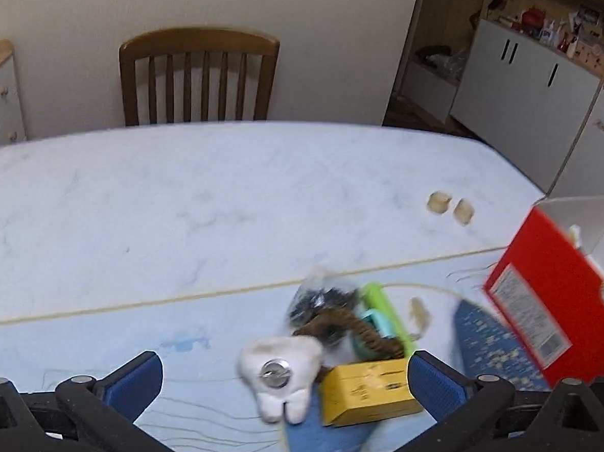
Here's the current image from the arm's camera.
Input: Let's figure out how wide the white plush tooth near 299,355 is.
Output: Approx. 5 cm.
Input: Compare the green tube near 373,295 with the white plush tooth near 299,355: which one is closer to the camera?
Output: The white plush tooth.
